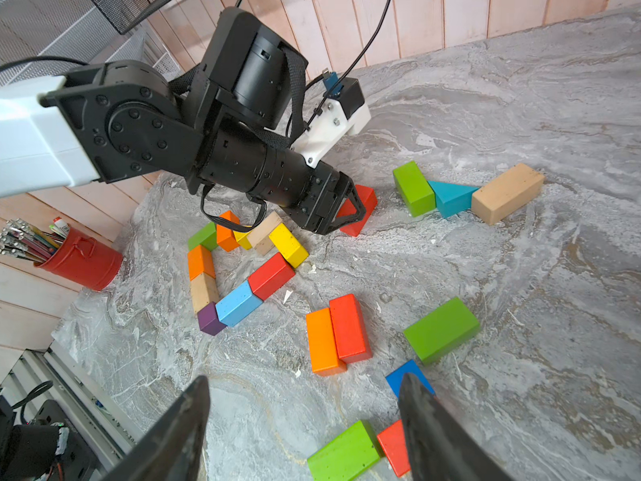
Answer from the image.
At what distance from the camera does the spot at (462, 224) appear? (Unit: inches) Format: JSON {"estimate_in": 12.7}
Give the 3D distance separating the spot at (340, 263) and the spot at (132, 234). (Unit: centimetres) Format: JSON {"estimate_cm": 55.1}
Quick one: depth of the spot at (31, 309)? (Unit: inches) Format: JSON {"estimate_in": 21.9}
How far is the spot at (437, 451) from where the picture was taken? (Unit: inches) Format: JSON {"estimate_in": 2.9}
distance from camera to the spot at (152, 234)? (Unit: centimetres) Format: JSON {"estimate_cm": 58.8}
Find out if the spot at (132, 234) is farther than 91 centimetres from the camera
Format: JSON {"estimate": false}
